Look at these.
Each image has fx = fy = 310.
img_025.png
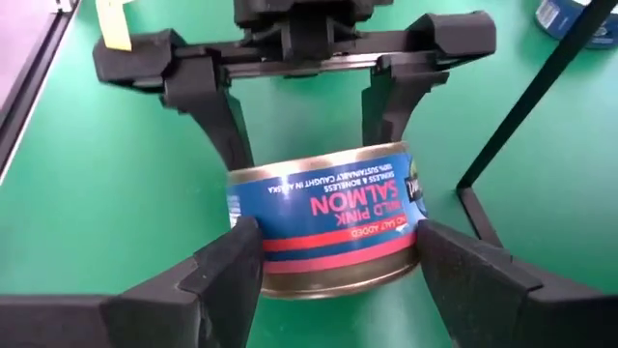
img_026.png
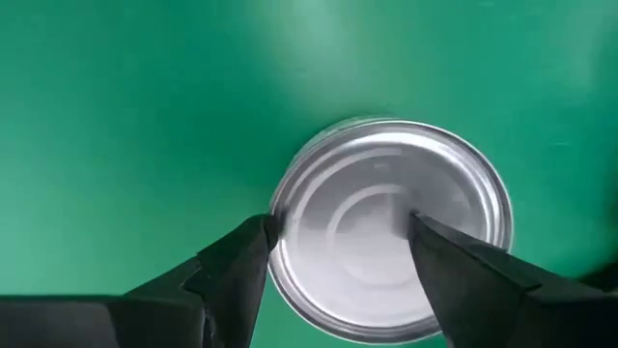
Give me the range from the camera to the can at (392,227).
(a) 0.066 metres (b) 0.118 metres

b

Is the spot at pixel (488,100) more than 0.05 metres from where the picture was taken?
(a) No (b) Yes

b

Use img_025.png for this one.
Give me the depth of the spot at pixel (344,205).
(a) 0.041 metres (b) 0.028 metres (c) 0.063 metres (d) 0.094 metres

d

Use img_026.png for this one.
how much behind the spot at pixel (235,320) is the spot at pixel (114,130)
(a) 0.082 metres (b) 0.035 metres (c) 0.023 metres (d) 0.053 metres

b

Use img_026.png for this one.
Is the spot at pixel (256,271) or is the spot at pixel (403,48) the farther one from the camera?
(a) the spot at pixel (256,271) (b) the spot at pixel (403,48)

b

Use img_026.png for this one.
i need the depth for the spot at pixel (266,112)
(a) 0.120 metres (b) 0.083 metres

a

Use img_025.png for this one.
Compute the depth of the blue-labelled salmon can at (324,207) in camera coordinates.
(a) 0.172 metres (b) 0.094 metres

b

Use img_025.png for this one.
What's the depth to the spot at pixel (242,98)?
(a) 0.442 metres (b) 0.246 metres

b

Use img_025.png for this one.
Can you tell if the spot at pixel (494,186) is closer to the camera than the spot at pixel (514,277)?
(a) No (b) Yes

a

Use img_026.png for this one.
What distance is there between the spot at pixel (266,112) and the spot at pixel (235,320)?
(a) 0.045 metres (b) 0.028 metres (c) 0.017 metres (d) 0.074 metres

d

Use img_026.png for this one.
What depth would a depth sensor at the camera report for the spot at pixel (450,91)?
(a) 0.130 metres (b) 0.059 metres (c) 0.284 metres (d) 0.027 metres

a

